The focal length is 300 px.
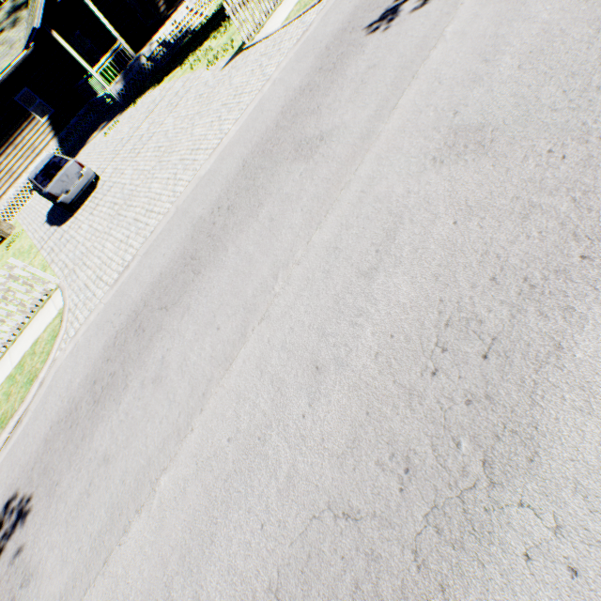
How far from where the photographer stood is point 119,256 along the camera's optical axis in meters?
7.57

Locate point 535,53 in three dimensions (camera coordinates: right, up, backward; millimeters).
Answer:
(3000, 3143, -3832)

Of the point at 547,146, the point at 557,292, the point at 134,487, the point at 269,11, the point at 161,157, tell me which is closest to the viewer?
the point at 557,292

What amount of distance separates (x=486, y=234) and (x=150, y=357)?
502 centimetres

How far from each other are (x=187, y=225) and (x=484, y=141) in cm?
549

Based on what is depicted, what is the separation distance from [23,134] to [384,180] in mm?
24855

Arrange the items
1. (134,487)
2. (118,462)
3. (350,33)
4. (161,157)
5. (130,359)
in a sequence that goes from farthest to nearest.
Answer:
(161,157) → (350,33) → (130,359) → (118,462) → (134,487)

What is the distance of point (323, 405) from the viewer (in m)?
3.08

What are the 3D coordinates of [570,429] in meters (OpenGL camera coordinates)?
(1.89, -0.90, -2.10)

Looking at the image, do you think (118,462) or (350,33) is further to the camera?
(350,33)

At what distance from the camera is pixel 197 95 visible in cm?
1111

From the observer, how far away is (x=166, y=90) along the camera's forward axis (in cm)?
1430

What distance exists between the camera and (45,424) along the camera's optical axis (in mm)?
5656

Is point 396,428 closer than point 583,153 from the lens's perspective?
Yes

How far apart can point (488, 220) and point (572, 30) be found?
2933mm

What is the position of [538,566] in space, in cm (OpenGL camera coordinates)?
(150, -168, -189)

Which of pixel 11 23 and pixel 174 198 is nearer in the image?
pixel 174 198

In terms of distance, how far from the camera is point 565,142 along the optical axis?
122 inches

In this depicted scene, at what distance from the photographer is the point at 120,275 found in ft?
23.1

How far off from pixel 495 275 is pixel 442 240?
0.67 meters

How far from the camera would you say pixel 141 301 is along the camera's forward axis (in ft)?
19.6

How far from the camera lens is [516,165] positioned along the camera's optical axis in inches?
128

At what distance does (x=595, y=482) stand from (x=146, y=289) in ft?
22.0
